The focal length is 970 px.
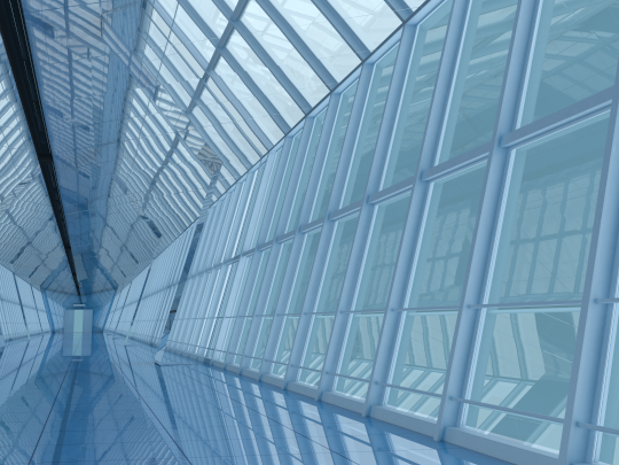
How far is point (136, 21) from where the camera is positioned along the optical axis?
31.7ft

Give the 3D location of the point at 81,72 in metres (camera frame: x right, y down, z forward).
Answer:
(-2.69, -1.85, 11.31)

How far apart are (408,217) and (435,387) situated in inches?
701

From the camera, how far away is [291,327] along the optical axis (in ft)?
88.9

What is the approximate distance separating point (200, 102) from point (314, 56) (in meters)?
2.36

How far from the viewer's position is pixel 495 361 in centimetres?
2938

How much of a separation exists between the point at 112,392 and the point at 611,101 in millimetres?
8769

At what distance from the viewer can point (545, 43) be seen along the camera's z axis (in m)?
36.8

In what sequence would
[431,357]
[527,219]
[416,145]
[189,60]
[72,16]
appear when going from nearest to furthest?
1. [72,16]
2. [189,60]
3. [431,357]
4. [416,145]
5. [527,219]

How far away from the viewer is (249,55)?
12269 millimetres

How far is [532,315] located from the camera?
31.2 meters

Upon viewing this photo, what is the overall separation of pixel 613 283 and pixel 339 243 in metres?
21.2

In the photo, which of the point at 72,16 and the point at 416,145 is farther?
the point at 416,145

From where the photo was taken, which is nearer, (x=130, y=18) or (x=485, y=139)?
(x=130, y=18)

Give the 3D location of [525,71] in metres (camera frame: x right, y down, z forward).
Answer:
(1.81, -1.33, 8.15)

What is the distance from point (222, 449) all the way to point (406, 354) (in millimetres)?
19252

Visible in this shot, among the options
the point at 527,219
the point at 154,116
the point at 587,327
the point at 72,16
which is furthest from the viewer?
the point at 527,219

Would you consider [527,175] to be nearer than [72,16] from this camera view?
No

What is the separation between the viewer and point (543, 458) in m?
6.18

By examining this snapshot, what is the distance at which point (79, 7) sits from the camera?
8821mm

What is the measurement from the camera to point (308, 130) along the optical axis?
1814 centimetres

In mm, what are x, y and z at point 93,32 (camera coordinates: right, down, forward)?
(-2224, -2011, 9752)

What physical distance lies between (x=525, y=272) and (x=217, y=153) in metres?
14.1
